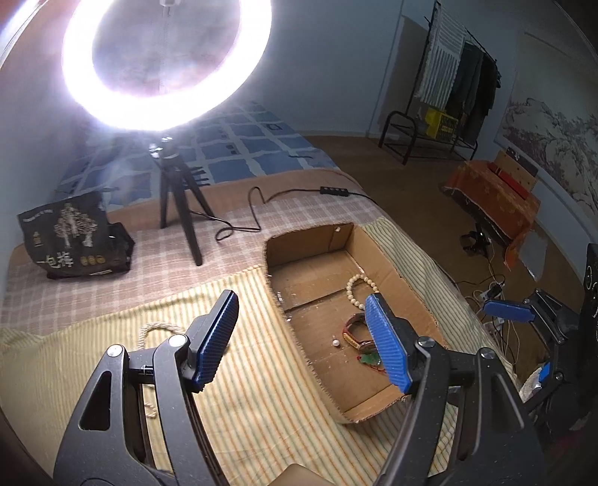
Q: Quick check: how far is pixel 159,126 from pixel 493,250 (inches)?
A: 64.8 inches
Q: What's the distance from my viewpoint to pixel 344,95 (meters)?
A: 1.647 meters
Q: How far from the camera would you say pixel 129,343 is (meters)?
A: 0.228 meters
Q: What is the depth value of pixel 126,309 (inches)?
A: 10.2 inches
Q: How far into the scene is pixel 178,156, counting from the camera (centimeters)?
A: 28.5 centimeters
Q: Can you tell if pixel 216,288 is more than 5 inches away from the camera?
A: yes
